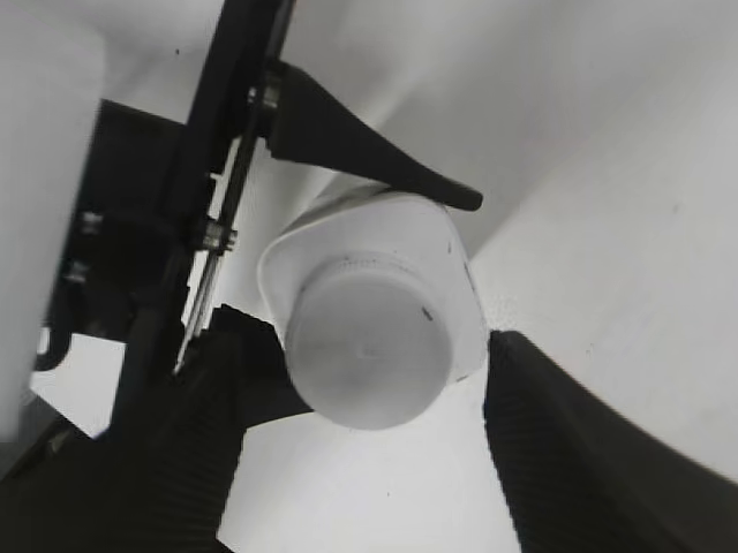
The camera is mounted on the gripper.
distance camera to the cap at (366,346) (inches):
5.0
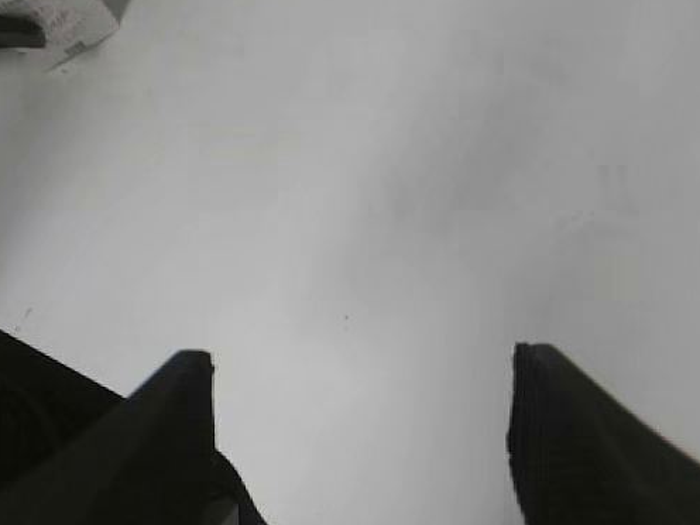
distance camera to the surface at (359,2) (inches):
15.6
